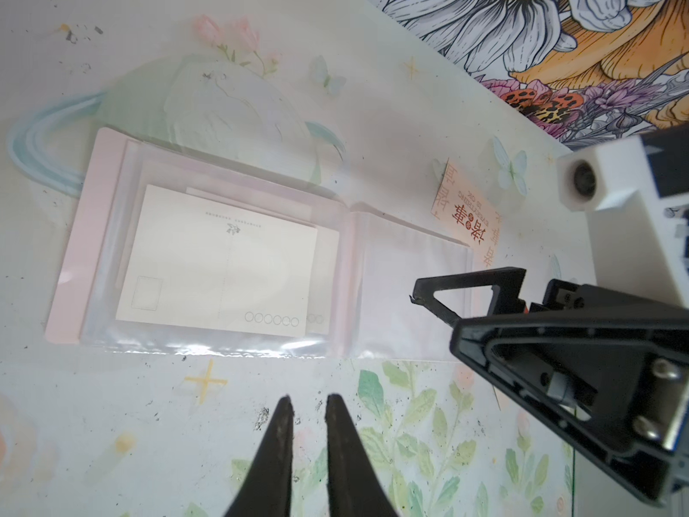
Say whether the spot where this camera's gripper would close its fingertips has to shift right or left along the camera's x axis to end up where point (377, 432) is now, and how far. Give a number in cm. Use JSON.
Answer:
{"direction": "right", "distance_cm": 4.3}

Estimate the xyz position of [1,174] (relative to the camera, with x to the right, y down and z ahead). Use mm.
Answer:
(-221, -51, 162)

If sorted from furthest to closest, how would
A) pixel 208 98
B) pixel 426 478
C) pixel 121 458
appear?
pixel 426 478 → pixel 208 98 → pixel 121 458

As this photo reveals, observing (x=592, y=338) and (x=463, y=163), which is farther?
(x=463, y=163)

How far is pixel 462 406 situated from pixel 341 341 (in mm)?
217

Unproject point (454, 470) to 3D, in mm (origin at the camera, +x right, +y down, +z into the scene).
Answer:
(134, 246, 384)

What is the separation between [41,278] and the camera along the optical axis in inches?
6.72

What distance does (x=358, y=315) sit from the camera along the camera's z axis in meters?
0.303

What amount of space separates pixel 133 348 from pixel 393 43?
0.438 m

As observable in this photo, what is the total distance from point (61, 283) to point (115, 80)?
14.8 centimetres

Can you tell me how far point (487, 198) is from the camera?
1.563 feet

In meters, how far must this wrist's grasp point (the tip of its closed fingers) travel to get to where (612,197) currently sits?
0.167

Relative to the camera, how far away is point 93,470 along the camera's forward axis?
0.595 ft

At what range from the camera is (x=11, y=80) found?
16.8 cm

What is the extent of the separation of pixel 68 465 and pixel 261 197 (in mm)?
223

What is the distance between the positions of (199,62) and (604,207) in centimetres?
30.3

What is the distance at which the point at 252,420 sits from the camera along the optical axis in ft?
0.803

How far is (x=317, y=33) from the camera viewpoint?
316 millimetres

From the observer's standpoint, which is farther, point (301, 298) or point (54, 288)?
point (301, 298)

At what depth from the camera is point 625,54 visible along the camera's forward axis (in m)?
0.451

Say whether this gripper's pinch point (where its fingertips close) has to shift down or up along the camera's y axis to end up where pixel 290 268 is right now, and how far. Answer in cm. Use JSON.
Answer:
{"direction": "up", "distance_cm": 4.0}

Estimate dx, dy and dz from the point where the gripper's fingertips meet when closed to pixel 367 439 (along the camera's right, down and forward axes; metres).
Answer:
(0.032, 0.129, 0.216)

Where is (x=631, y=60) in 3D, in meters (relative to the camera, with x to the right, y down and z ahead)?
(0.412, -0.269, 0.460)

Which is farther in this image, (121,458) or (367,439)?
(367,439)

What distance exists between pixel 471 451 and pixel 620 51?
556 millimetres

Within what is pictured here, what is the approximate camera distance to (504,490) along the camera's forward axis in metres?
0.438

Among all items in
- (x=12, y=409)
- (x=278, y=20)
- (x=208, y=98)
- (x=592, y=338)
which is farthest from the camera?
(x=278, y=20)
